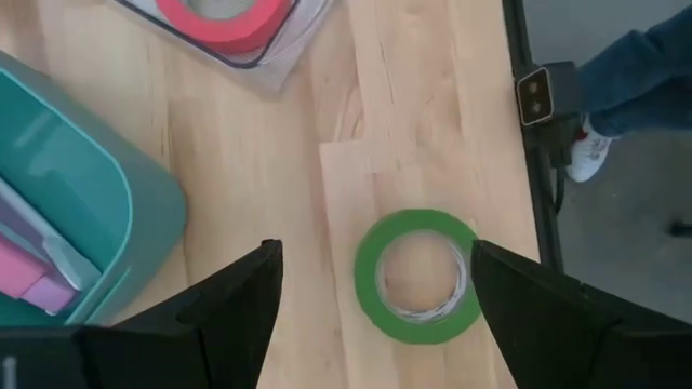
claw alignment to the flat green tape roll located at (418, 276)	2.2 in right, then 5.0 in down
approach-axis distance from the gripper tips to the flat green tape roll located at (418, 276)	7.4 in
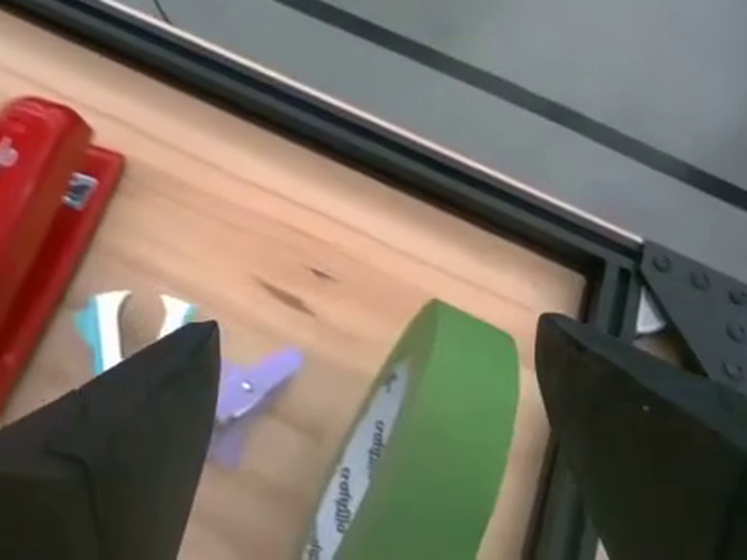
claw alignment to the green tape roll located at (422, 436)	0.5 in right, then 1.4 in down
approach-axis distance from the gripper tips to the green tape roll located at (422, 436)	0.6 in
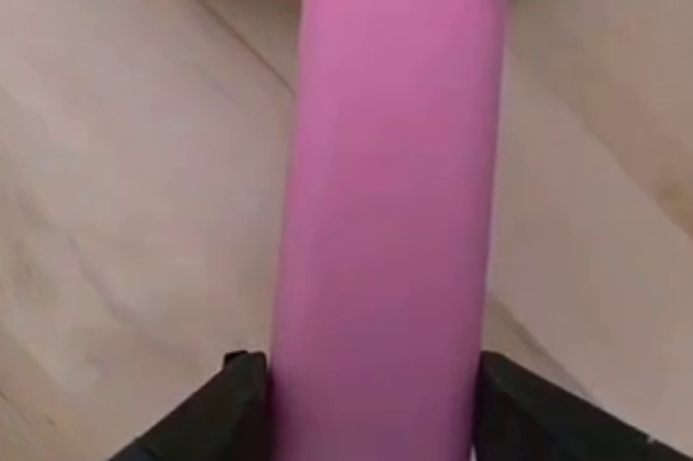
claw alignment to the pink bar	0.0 in right, then 1.0 in up
